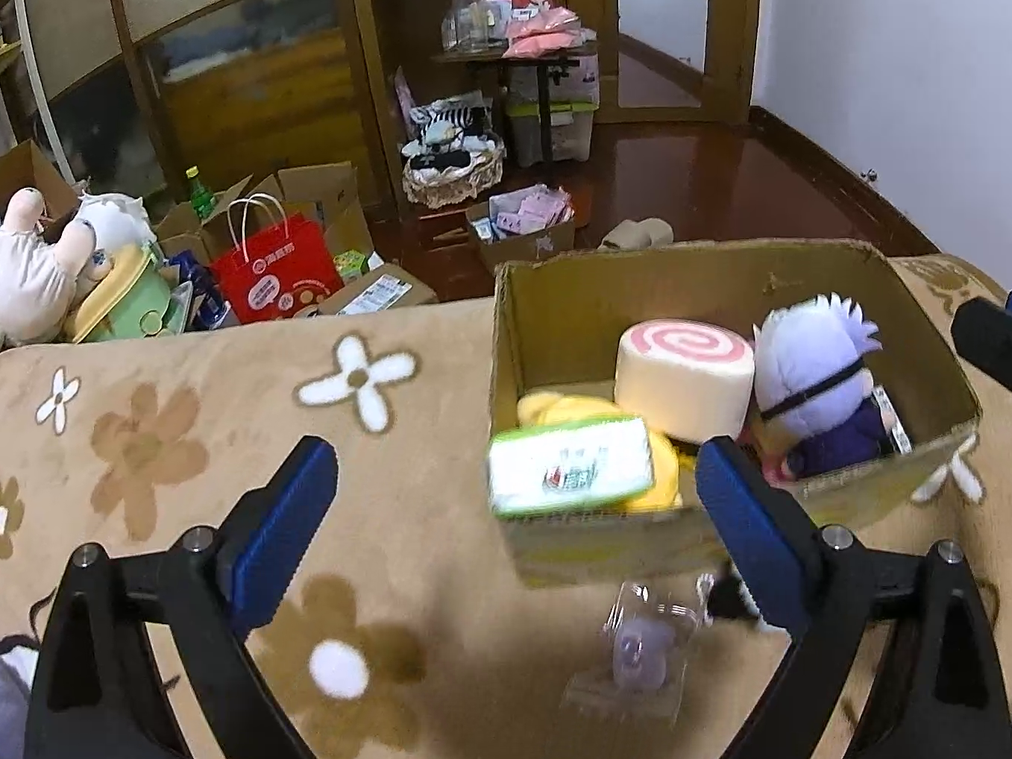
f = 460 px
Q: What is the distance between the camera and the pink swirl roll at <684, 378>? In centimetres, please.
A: I'd estimate 22.8 cm.
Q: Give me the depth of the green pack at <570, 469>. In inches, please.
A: 5.5 in, roughly.
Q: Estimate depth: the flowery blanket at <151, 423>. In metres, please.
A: Estimated at 0.304 m.
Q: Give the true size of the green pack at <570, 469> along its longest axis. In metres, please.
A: About 0.054 m, I think.
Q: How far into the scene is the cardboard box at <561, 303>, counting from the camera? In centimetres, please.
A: The cardboard box at <561, 303> sits about 26.1 cm away.
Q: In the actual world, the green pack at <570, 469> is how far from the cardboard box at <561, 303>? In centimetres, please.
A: Looks like 13.3 cm.
